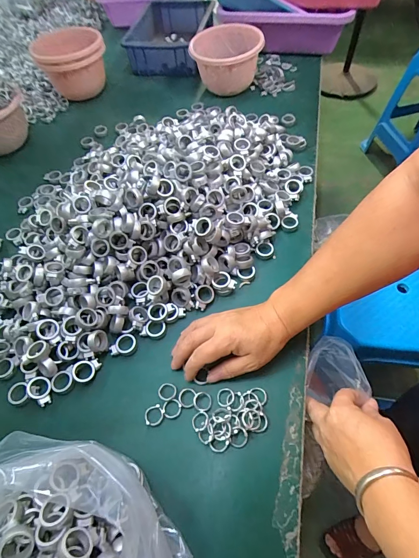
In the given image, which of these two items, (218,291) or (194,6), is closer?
(218,291)

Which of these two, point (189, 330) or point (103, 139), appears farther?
point (103, 139)

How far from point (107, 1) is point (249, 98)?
578mm

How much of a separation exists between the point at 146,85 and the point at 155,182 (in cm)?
49.2

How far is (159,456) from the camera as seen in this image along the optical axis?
34.6 cm

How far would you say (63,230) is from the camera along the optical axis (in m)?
0.487

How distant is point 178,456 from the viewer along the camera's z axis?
1.135 ft

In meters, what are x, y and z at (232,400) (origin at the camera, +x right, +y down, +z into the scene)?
(0.026, 0.137, 0.368)

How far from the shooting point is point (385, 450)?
0.273 meters

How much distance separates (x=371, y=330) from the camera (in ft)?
2.127

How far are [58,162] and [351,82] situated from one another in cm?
161.1

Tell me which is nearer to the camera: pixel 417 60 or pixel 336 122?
pixel 417 60

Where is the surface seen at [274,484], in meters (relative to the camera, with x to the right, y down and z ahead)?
(0.065, 0.207, 0.328)

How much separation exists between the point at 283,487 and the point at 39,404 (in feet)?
0.931

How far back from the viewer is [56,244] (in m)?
0.468

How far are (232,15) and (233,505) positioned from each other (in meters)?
0.873

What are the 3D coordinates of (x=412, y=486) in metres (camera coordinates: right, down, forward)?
(0.153, 0.156, 0.247)

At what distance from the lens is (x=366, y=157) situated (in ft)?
4.869

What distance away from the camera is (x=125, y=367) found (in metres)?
0.406

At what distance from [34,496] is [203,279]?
0.933 ft

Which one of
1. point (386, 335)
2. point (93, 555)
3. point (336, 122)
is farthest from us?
point (336, 122)

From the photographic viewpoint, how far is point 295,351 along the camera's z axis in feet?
1.315

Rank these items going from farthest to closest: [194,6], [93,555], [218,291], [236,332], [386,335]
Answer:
1. [194,6]
2. [386,335]
3. [218,291]
4. [236,332]
5. [93,555]
